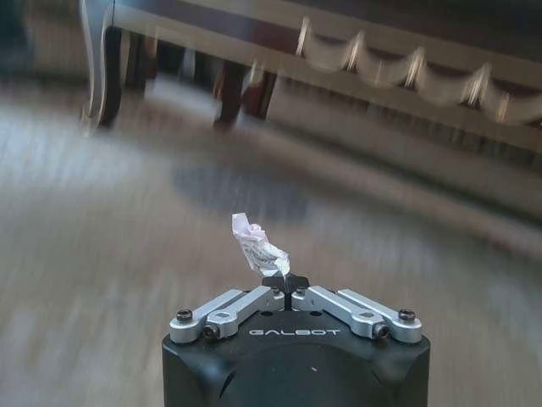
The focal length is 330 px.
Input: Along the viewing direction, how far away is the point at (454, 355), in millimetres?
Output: about 488 millimetres
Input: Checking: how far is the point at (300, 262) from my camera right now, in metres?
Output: about 0.62 metres
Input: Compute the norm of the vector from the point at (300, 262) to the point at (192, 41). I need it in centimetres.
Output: about 55 centimetres
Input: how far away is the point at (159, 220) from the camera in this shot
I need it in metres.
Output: about 0.62 metres
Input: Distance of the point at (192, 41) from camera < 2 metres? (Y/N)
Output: Y
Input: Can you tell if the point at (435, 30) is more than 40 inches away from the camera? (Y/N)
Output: N
